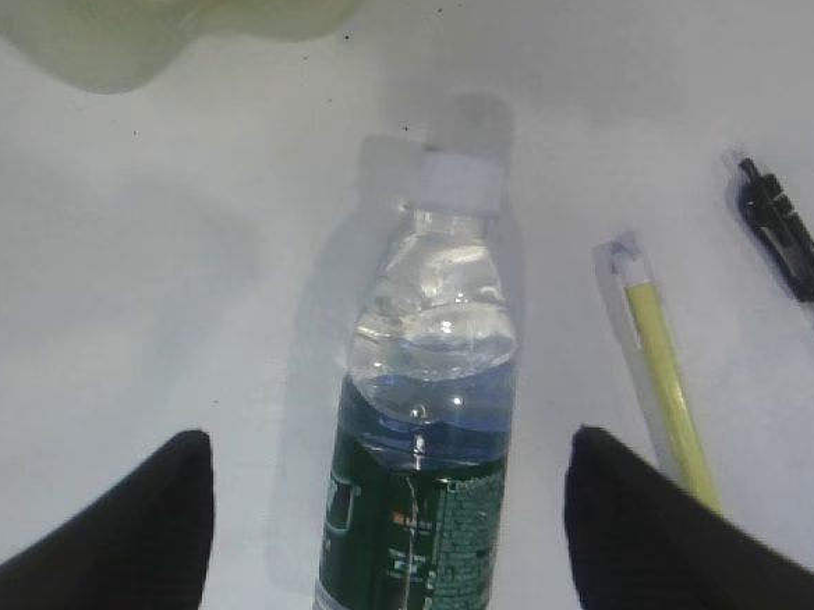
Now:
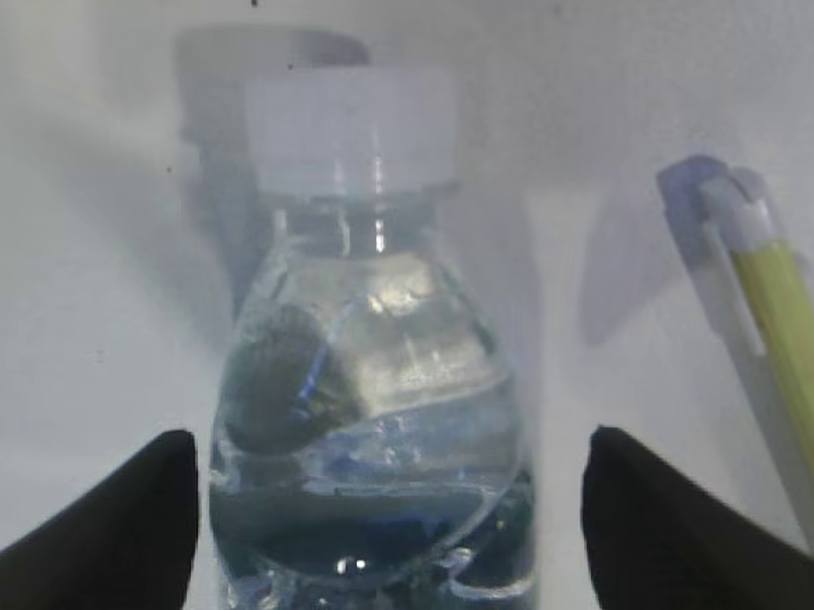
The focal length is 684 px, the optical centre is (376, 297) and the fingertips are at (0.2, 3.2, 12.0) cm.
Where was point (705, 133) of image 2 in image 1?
[617, 229]
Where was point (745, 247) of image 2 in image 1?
[632, 284]
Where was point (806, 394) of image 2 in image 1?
[659, 371]
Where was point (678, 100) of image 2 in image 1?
[604, 211]
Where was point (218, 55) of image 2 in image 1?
[381, 150]
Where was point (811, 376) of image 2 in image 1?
[662, 360]
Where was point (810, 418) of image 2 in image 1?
[660, 385]
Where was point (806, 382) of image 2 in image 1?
[659, 363]
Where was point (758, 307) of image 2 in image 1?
[638, 319]
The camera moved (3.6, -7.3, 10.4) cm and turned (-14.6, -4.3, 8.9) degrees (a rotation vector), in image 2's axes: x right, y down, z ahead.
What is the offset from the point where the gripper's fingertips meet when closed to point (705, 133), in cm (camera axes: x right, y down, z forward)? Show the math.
Match in image 1: (617, 229)
Lens distortion: small
With the camera's turn undone = (617, 229) rotated by (14.6, 4.3, -8.9) degrees = (666, -6)
Disparity in y = -6 − 133 = -139 px
Pixels from centre = -6 − 297 = -303 px
Depth = (focal length × move down − pixels from centre × move ahead) / disparity = (684 × (-7.3) − (-303) × 10.4) / (-139) = (-4993.2 − (-3151.2)) / (-139) = -1842 / (-139) = 13.3 cm
Right of the camera = (x − centre x) × depth / focal length = (705 − 376) × 13.3 / 684 = 6.4 cm
Down from the camera = (y − centre y) × depth / focal length = (133 − 297) × 13.3 / 684 = -3.2 cm
Offset = (right, down, depth) − fingertips = (6.4, -3.2, 13.3) − (0.2, 3.2, 12.0) = (6.2, -6.4, 1.3) cm
Between the fingers? no
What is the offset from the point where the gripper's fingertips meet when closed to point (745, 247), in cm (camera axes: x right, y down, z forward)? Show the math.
Match in image 1: (632, 284)
Lens distortion: small
With the camera's turn undone = (632, 284) rotated by (14.6, 4.3, -8.9) degrees = (686, 54)
Disparity in y = 54 − 247 = -193 px
Pixels from centre = 54 − 297 = -243 px
Depth = (focal length × move down − pixels from centre × move ahead) / disparity = (684 × (-7.3) − (-243) × 10.4) / (-193) = (-4993.2 − (-2527.2)) / (-193) = -2466 / (-193) = 12.8 cm
Right of the camera = (x − centre x) × depth / focal length = (745 − 376) × 12.8 / 684 = 6.9 cm
Down from the camera = (y − centre y) × depth / focal length = (247 − 297) × 12.8 / 684 = -0.9 cm
Offset = (right, down, depth) − fingertips = (6.9, -0.9, 12.8) − (0.2, 3.2, 12.0) = (6.7, -4.1, 0.8) cm
Between the fingers? no
